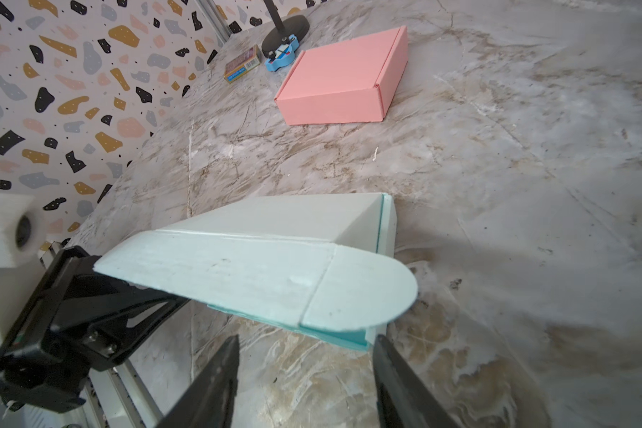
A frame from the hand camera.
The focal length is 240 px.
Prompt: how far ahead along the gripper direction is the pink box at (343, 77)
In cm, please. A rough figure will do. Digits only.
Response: 26

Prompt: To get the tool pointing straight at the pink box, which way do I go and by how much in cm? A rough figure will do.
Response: 5 to the right, 9 up

